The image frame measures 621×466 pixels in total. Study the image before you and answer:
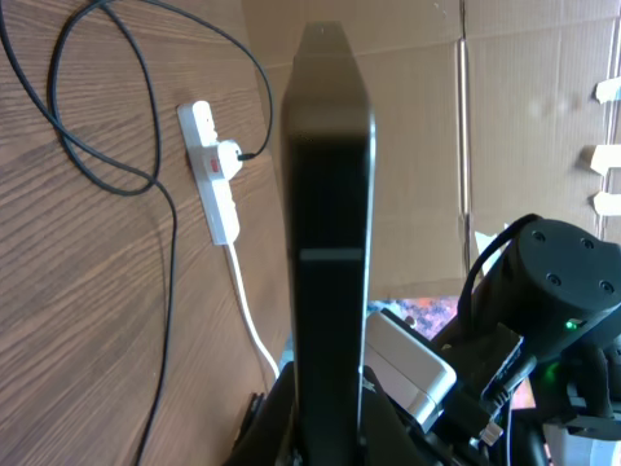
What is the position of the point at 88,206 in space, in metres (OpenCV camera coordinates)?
(-0.199, -0.024, 0.390)

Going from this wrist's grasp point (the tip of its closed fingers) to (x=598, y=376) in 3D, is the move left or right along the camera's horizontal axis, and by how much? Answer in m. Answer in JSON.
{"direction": "right", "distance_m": 0.165}

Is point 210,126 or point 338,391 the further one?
point 210,126

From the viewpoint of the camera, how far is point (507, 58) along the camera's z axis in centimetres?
83.8

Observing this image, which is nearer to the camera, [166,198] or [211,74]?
[166,198]

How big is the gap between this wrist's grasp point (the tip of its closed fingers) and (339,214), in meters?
0.06

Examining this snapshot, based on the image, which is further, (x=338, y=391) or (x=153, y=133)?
(x=153, y=133)

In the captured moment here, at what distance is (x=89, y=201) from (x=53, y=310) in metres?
0.10

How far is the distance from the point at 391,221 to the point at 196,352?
23.75 inches

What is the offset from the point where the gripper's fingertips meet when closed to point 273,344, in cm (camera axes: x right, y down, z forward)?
(-7.9, 19.7, 77.9)

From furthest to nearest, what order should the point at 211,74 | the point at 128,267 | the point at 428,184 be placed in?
the point at 428,184
the point at 211,74
the point at 128,267

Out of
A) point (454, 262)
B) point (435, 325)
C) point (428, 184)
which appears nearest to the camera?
point (428, 184)

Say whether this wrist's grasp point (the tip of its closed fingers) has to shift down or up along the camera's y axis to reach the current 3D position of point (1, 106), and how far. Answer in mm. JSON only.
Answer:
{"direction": "up", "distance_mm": 125}

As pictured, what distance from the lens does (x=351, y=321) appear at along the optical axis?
0.196 ft

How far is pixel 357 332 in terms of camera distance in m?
0.06

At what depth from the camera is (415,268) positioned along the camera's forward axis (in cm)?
105.6

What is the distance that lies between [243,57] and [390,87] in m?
0.31

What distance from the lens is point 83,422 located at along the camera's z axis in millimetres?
359

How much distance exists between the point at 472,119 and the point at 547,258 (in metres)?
0.78

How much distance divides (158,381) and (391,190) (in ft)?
2.23

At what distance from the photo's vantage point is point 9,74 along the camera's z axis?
1.061ft

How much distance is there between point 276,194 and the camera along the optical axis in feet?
3.27

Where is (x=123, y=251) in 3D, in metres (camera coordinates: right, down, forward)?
(-0.187, 0.019, 0.433)

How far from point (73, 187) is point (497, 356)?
0.36m

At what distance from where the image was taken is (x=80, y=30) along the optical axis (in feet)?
1.32

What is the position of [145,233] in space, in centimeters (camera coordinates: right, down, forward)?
(-18.0, 0.1, 47.3)

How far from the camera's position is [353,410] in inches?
2.70
